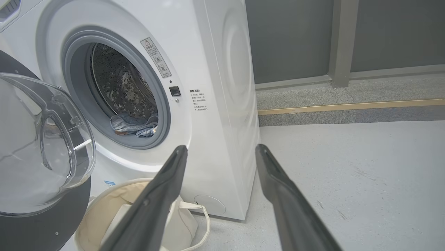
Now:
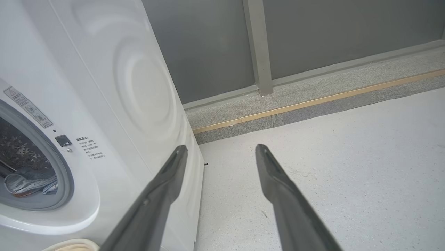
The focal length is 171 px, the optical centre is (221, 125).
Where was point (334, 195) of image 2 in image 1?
[405, 206]
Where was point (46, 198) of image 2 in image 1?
[140, 139]
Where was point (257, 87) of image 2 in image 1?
[330, 78]
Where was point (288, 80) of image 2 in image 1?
[368, 74]
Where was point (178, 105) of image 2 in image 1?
[252, 83]
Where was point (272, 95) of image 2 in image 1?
[346, 89]
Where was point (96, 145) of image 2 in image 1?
[204, 98]
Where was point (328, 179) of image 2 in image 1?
[401, 188]
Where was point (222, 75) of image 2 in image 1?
[293, 60]
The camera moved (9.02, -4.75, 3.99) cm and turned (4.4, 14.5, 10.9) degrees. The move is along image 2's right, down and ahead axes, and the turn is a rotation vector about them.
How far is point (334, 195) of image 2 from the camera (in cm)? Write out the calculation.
In image 1: (405, 206)
Lens distortion: too large to triangulate
Estimated depth ≈ 57.5 cm
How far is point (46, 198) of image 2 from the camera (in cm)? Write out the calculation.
In image 1: (140, 139)
Lens distortion: too large to triangulate
Estimated depth ≈ 43.6 cm
